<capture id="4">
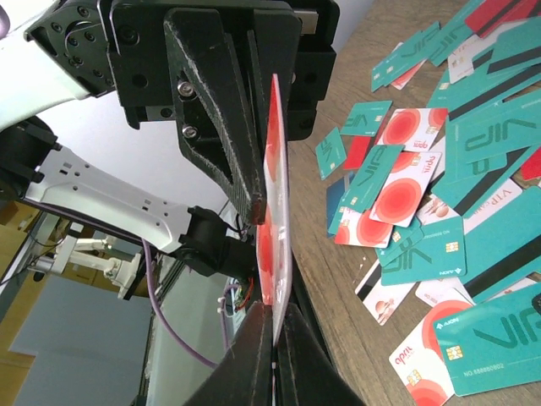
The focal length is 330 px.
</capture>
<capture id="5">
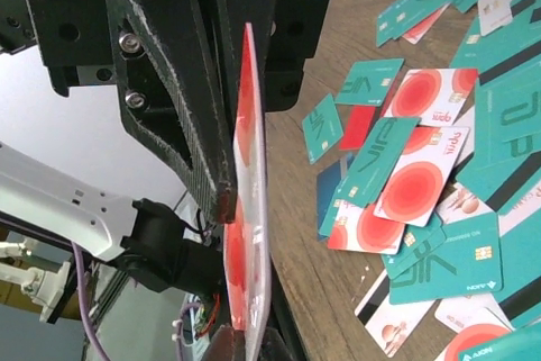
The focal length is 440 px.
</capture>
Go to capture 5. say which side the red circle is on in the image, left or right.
Right
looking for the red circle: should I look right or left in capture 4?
Right
